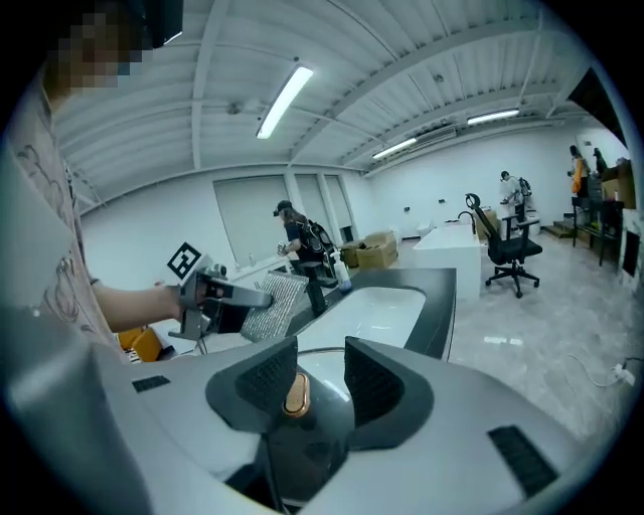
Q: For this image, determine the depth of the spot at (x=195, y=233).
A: The spot at (x=195, y=233) sits about 2.07 metres away.
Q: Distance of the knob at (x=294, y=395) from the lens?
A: Somewhere near 0.18 metres.
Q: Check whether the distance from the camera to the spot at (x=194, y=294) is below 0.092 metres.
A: Nope.
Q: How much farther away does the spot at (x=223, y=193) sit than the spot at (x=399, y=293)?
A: Close to 1.89 metres.
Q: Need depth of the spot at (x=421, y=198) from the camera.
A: Looks like 3.87 metres.
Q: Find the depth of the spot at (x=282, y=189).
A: Roughly 3.15 metres.
